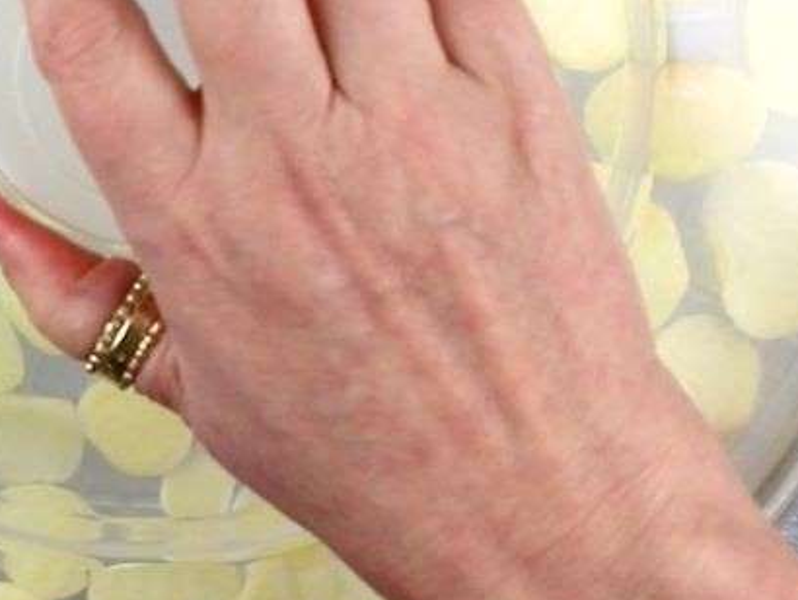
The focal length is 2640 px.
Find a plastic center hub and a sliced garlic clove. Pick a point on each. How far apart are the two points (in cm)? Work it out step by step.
Plastic center hub: pixel (22, 88), depth ≈ 51.1 cm
Sliced garlic clove: pixel (769, 248), depth ≈ 51.1 cm
Gap across the image ≈ 14.8 cm
Depth gap = 51.1 - 51.1 = 0.0 cm
Straight-line distance = sqrt(gap across the image^2 + depth gap^2) = sqrt(14.8^2 + 0.0^2) = 14.8 cm
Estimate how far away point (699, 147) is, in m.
0.51
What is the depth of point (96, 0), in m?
0.41
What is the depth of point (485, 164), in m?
0.42
